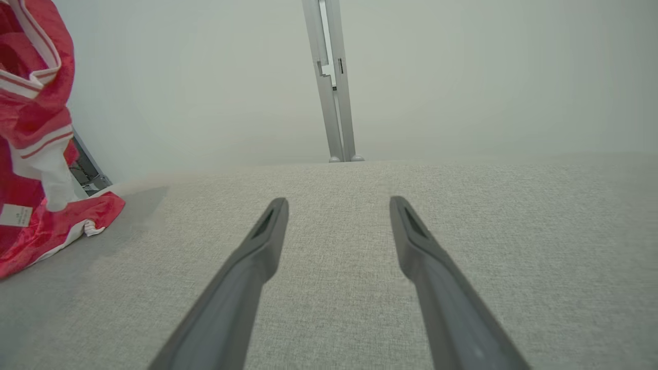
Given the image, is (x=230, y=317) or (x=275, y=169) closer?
(x=230, y=317)

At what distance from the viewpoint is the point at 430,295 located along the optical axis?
6.9 cm

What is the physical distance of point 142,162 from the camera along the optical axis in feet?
3.064

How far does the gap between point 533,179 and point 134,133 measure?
1.097 meters

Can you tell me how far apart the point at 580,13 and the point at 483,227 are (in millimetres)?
566

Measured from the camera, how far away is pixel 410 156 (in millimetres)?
707

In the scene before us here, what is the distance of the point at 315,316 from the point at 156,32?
82.8cm

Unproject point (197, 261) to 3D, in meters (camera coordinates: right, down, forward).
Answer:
(-0.139, 0.083, 0.269)

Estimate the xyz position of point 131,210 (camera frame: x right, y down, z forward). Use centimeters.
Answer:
(-31.3, 4.3, 39.8)

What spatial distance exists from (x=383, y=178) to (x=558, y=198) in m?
0.196

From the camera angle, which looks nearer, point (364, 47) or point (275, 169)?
point (275, 169)

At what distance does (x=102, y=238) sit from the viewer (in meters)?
0.342

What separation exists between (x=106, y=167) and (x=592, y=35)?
153.5cm

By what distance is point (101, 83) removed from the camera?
0.781 meters

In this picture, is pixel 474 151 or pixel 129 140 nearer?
pixel 474 151

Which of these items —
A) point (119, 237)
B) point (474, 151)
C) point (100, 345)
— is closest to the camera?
point (100, 345)

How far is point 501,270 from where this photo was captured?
203mm

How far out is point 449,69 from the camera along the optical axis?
576mm

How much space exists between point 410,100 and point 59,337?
0.705 metres

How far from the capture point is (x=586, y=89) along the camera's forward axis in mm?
536

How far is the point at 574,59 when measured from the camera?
513 mm

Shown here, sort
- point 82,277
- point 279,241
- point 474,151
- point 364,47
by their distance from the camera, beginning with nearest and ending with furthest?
point 279,241, point 82,277, point 364,47, point 474,151

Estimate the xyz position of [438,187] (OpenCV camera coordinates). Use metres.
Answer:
(0.139, 0.005, 0.319)
